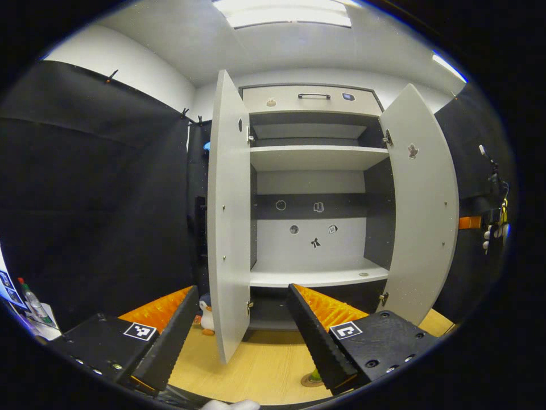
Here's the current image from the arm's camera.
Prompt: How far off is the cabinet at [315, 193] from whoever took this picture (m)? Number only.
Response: 0.771

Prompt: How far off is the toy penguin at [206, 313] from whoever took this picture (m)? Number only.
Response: 0.603

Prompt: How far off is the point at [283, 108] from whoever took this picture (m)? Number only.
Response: 0.509

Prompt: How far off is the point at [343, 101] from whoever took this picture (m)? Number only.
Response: 0.493

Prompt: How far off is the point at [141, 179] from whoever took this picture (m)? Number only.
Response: 0.743

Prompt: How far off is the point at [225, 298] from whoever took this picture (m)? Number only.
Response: 0.290

